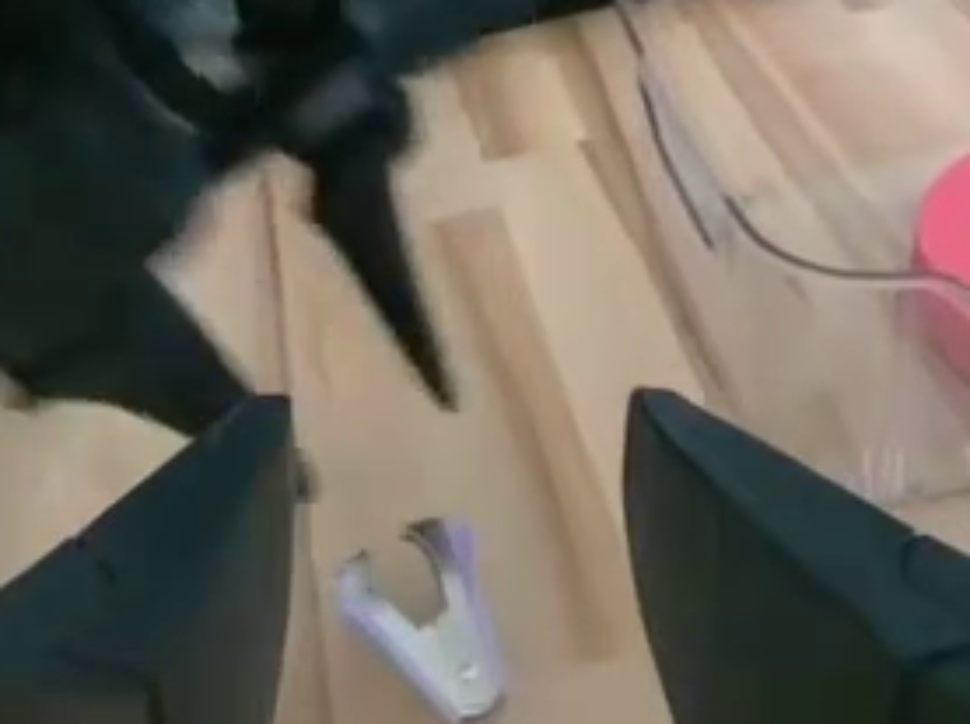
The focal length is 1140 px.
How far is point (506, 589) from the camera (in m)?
0.335
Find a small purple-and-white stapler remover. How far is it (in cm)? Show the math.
Position in the image: (421, 617)
Opposite edges: (368, 639), (488, 611)
Size in the image = √((488 − 368)² + (639 − 611)²) = 123 px
Real size ≈ 3.4 cm
Distance = focal length × real size ÷ size in the image = 1140 × 3.4 ÷ 123 = 31.5 cm
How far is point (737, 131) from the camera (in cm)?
47.6
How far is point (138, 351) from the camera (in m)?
0.256
